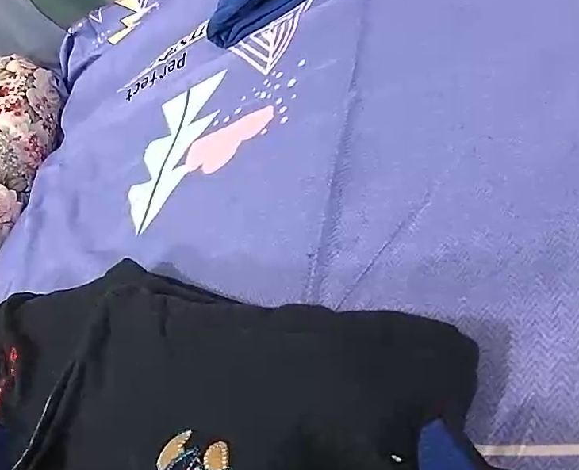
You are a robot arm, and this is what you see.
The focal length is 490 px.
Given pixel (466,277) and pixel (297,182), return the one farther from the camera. pixel (297,182)
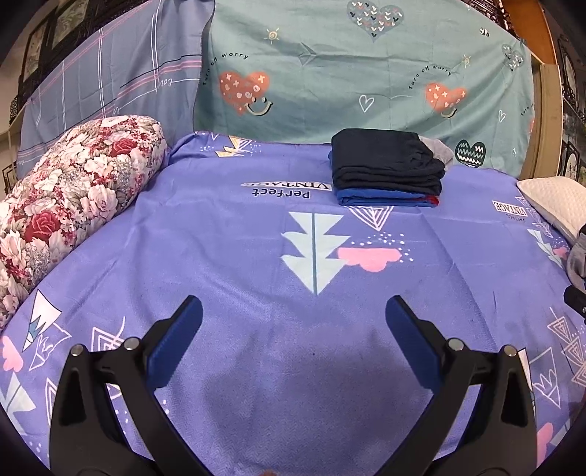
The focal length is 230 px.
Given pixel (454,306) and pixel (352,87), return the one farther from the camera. pixel (352,87)
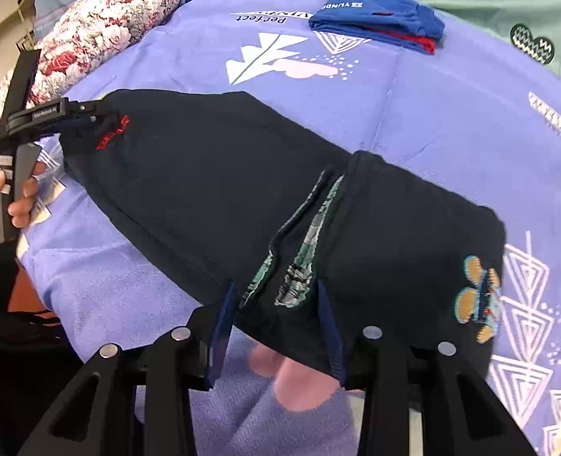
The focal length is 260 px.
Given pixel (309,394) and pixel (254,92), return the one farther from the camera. pixel (254,92)
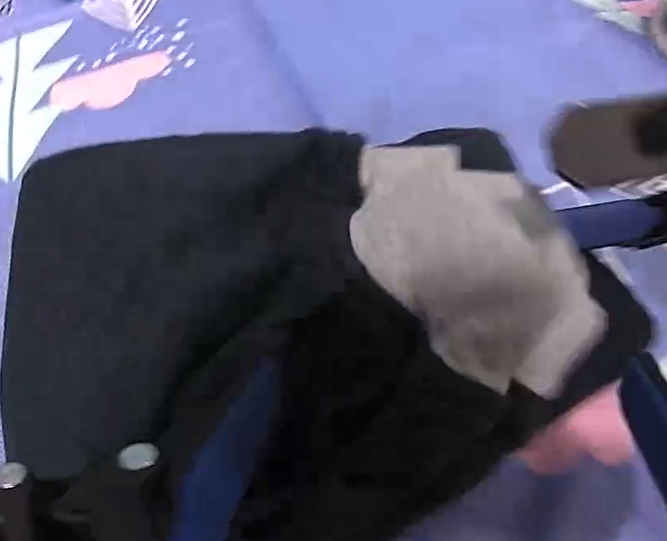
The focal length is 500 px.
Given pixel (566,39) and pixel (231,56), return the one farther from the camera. pixel (566,39)
